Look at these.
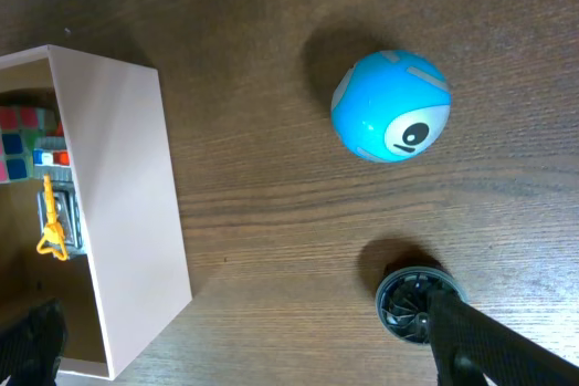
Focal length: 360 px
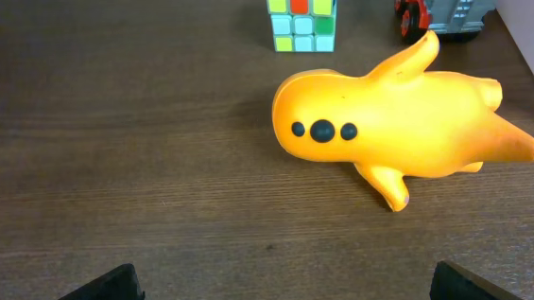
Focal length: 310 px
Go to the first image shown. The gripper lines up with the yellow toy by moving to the left.
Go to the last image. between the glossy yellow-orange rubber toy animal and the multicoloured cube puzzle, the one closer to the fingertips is the glossy yellow-orange rubber toy animal.
